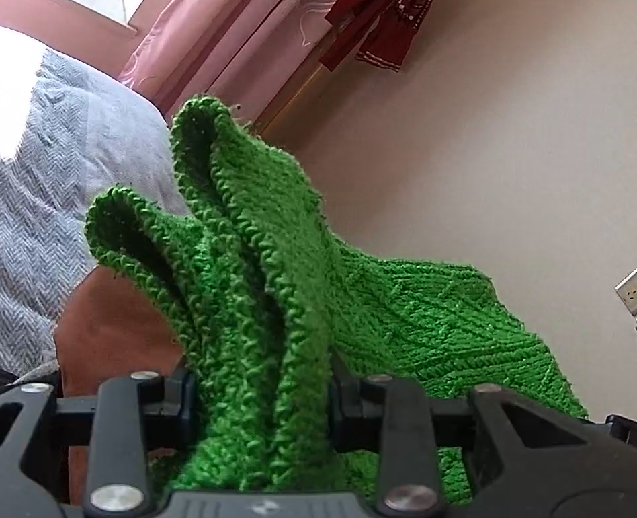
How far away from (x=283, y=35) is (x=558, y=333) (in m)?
1.182

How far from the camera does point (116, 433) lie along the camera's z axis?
0.076 m

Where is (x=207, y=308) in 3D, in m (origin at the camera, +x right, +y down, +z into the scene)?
(-0.026, 0.012, 0.116)

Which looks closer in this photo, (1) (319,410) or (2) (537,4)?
(1) (319,410)

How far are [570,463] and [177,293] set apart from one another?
0.097 metres

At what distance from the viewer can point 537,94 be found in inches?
50.35

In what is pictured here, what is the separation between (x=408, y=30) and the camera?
149.1cm

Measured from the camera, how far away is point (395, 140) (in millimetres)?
1617

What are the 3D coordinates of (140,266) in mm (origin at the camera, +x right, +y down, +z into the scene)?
(-46, 2, 124)

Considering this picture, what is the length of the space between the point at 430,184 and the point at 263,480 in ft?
4.823

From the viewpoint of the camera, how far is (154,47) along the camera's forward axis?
1366 mm

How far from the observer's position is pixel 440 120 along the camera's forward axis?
1.505 metres

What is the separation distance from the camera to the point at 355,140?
173.8cm

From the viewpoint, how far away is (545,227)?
1.213 metres

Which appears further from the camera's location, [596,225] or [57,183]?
[596,225]

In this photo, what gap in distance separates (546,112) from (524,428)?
138.0 centimetres

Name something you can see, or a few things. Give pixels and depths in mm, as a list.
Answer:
- red cloth [379,8]: 1417 mm
- bright green knitted garment [271,290]: 114 mm

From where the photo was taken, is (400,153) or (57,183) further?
(400,153)
